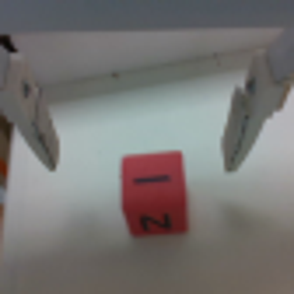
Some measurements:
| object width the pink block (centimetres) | 3.0 |
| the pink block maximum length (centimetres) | 4.3 |
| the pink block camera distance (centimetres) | 18.8 |
